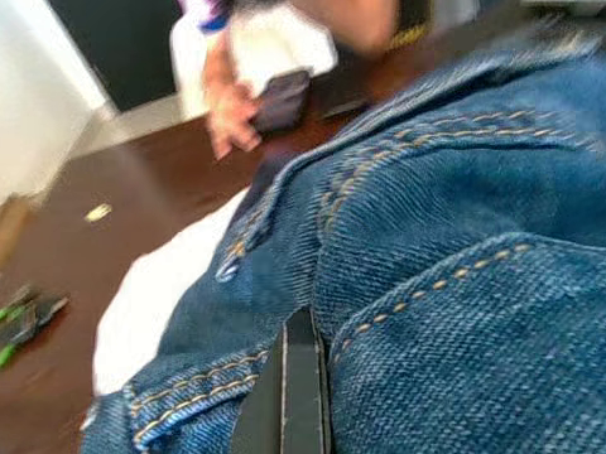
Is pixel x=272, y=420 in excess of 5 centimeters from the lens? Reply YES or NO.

YES

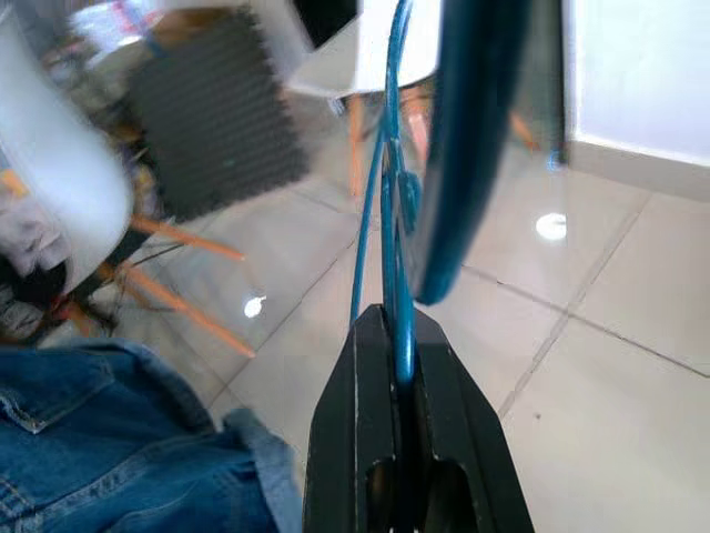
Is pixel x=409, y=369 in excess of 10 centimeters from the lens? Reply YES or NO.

NO

